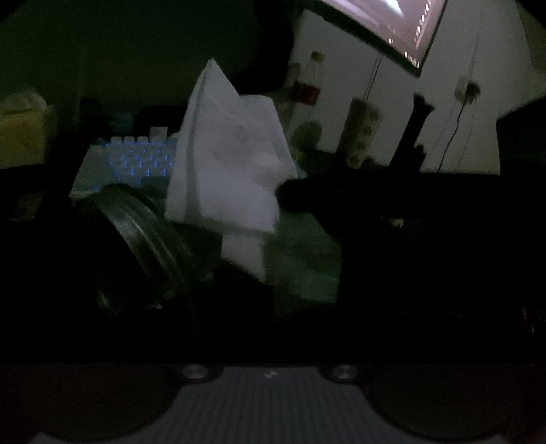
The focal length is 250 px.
| the spot at (332, 33) distance from lens | 46.5 cm |
| front-most of the spot at (134, 52), the spot at (246, 54) | the spot at (134, 52) |
| the spot at (241, 16) distance from viewpoint | 36.4 cm |
| measured distance the spot at (100, 91) to the spot at (319, 44) | 49.5 cm |
| farther object (the spot at (319, 44) | the spot at (100, 91)) | the spot at (319, 44) |
| the spot at (408, 81) camera depth | 63.7 cm |
| distance the spot at (332, 33) to the spot at (241, 16) | 24.1 cm |
| estimated 3D distance, the spot at (134, 52) to the spot at (408, 81) | 79.5 cm |
